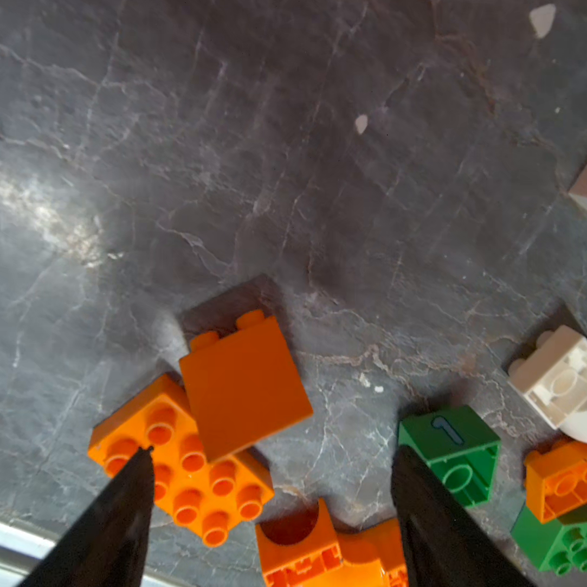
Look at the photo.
Query: Gripper vs the small orange plastic studded brick @ column 213, row 495 in the camera picture: move up or move down to point straight at it? Format: JSON
Result: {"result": "down"}
Query: how far ahead along the gripper direction is the small orange plastic studded brick @ column 213, row 495
Use m. Format: JSON
Result: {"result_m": 0.017}
Query: Should the jaws be shifted right to match up with the small orange plastic studded brick @ column 213, row 495? Format: JSON
Result: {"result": false}
